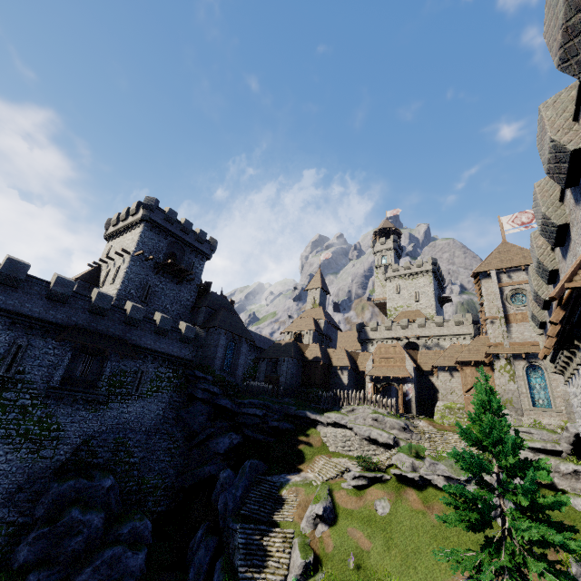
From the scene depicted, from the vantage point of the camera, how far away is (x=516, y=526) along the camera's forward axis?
33.8ft

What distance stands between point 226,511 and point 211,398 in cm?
1072

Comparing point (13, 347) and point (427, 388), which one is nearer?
point (13, 347)

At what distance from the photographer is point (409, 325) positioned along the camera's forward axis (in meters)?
54.8

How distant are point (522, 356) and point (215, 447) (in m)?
30.8

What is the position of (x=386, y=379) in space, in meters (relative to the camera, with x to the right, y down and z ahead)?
(12.97, 12.11, 39.34)

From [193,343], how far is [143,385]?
6.41 meters

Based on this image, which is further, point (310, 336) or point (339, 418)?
point (310, 336)

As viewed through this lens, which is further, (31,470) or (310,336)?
(310,336)

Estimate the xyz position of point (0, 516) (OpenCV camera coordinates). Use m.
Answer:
(-18.58, 14.45, 18.61)

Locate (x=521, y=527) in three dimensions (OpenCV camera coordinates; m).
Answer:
(7.80, 8.01, 9.80)

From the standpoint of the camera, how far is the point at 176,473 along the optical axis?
27.8 metres

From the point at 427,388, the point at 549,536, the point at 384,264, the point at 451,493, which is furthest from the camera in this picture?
the point at 384,264

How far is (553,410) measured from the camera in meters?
24.5

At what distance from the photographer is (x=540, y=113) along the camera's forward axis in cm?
733

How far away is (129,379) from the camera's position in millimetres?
26344

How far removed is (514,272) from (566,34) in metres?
31.4

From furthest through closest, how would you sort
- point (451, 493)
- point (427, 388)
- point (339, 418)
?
point (427, 388) → point (339, 418) → point (451, 493)

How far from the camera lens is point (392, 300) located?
6450cm

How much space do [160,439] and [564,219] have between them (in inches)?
1271

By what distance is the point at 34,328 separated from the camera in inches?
845

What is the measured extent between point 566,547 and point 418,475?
13111 mm

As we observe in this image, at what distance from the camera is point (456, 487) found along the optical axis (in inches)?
447
